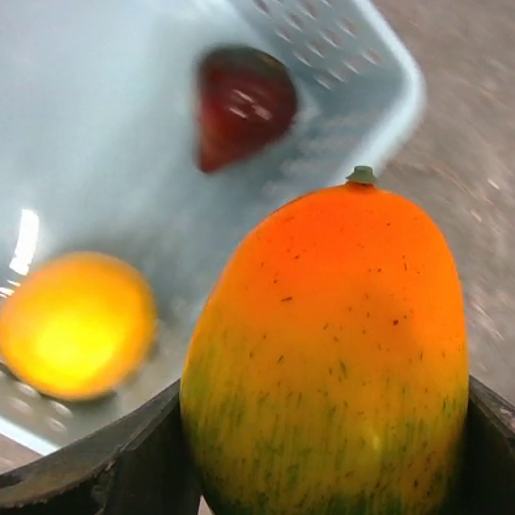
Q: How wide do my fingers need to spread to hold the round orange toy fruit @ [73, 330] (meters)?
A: 0.059 meters, roughly.
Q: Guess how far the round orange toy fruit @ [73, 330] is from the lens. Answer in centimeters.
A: 19.4 centimeters or so.
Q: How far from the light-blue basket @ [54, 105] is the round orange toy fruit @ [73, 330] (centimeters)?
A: Close to 11.0 centimeters.
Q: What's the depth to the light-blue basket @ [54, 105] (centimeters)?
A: 22.8 centimeters from the camera.
